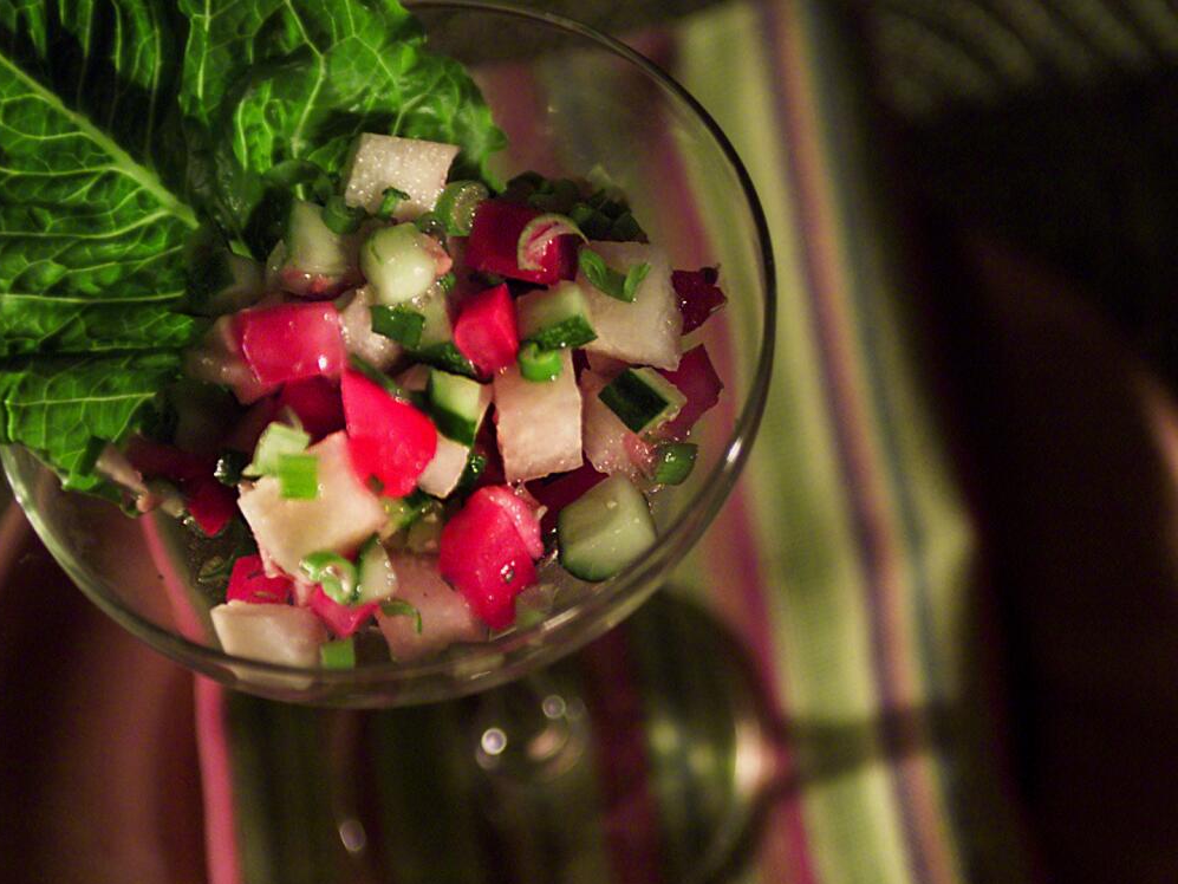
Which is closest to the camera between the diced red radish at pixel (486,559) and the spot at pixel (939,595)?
Comparing how far the diced red radish at pixel (486,559) and the spot at pixel (939,595) are from the camera, the nearer is the diced red radish at pixel (486,559).
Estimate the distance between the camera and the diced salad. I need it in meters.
In camera coordinates, the diced salad has a depth of 0.238 metres.
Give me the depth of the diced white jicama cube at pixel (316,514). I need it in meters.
The diced white jicama cube at pixel (316,514) has a depth from the camera of 0.233 metres.
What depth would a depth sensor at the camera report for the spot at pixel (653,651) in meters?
The spot at pixel (653,651) appears at a camera distance of 0.318 metres.
